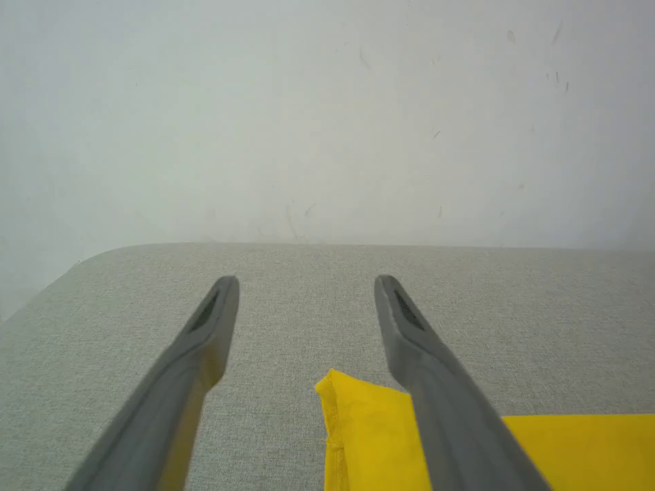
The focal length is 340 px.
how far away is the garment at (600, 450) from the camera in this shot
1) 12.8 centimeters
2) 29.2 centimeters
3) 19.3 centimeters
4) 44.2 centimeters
3
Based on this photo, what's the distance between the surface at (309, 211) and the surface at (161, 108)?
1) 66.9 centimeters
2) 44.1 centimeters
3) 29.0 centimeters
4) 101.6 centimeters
3
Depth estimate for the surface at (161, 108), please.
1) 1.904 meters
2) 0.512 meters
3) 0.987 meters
2
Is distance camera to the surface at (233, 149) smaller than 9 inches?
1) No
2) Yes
1
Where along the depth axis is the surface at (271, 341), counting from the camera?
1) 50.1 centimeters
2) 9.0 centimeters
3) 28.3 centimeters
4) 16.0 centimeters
3
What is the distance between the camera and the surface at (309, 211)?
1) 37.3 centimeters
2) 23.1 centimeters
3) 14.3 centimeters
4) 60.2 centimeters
4
